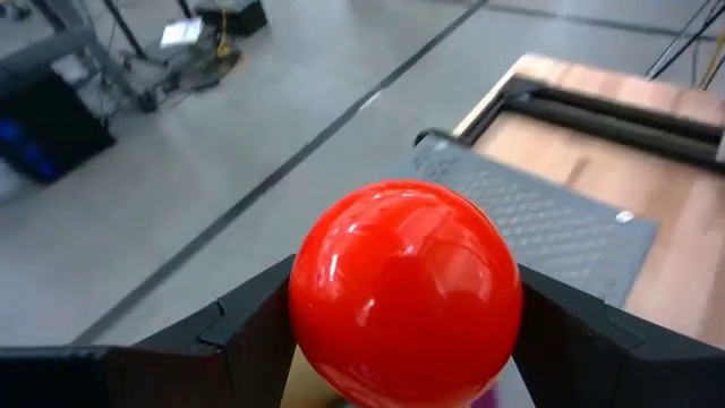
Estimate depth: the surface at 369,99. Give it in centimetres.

218.2 centimetres

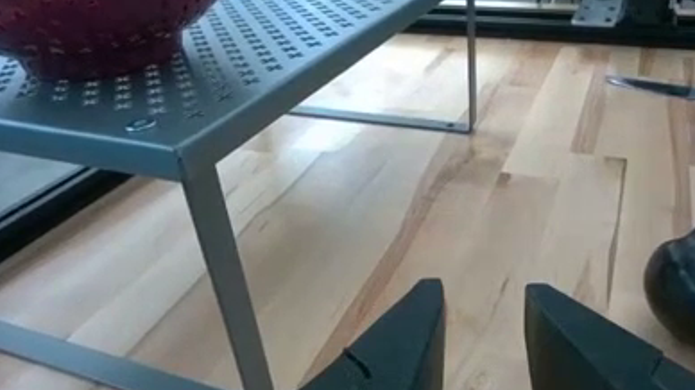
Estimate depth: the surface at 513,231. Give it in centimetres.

34.7 centimetres

